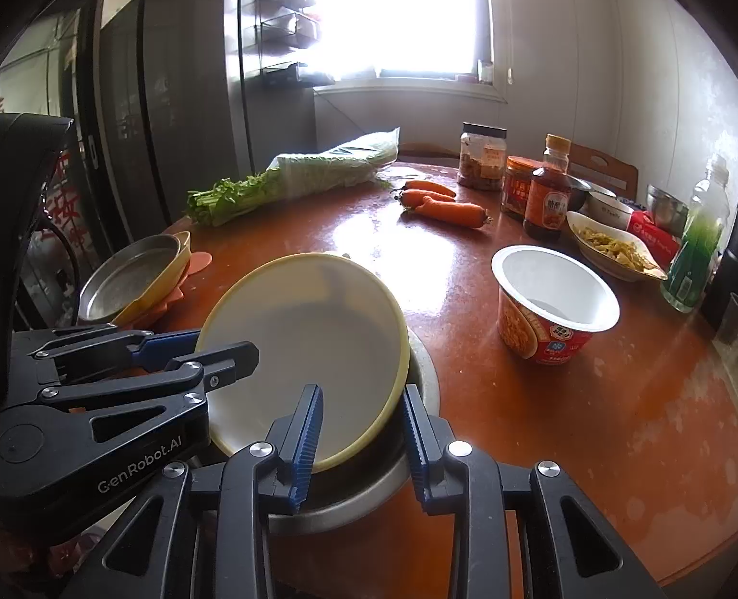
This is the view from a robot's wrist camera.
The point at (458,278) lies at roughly 0.29 m from the camera.
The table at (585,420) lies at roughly 0.15 m from the camera.
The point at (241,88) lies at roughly 0.74 m from the camera.
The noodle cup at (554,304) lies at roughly 0.23 m from the camera.
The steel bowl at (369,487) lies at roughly 0.09 m from the camera.
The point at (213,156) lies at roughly 0.85 m from the camera.
